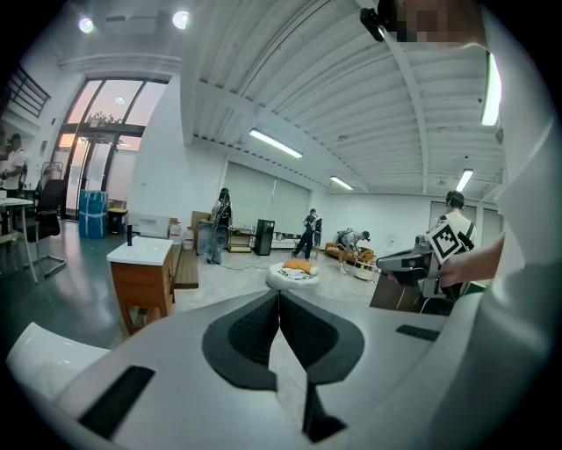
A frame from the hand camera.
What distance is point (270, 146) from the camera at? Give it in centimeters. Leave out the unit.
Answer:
310
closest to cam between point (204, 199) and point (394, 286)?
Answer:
point (394, 286)
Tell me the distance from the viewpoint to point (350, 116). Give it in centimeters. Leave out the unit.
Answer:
156
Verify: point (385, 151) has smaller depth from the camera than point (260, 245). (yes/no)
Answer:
yes
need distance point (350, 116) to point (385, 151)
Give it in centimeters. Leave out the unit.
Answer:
122
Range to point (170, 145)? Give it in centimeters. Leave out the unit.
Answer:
248
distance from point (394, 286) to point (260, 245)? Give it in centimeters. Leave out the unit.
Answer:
320
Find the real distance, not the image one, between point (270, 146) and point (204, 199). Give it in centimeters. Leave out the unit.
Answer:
220
